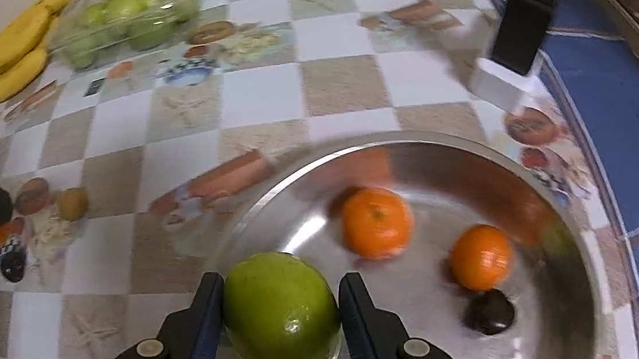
Am I right that the orange near x=377, y=218 is wider than 7 centimetres?
Options: Yes | No
No
how far apart the green apple near x=281, y=319 and the orange near x=377, y=218
Options: 10 centimetres | 5 centimetres
10 centimetres
Which of the orange near x=377, y=218 and the green apple near x=281, y=319 is at the front, depth-wise?
Options: the orange | the green apple
the green apple
